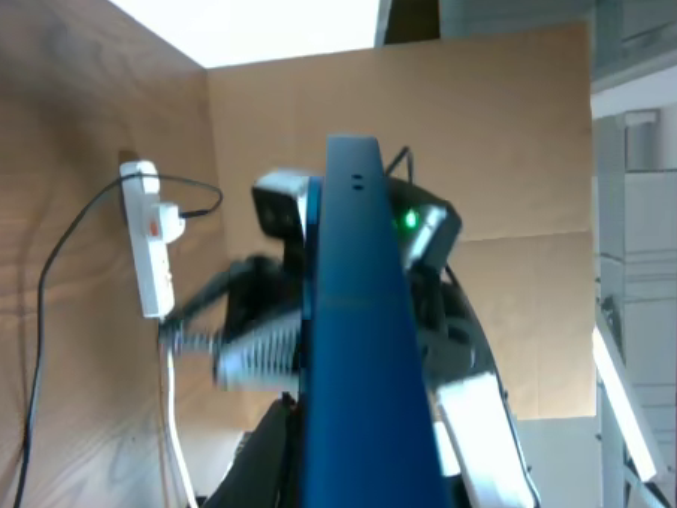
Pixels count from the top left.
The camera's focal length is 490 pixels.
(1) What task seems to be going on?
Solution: The gripper seems to be handling a long blue object above a wooden surface and cardboard.
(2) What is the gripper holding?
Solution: A long blue object
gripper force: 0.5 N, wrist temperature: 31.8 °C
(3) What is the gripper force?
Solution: 0.5 N
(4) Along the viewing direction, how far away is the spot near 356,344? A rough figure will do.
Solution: 3 inches.
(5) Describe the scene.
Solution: A long blue object fills the middle of the view, in front of black and silver gripper parts with a green light. Behind it are a wood-grain surface and a large sheet of brown cardboard. A white power strip with a plug and cables is on the left, and a pale floor and metal framing are on the right.
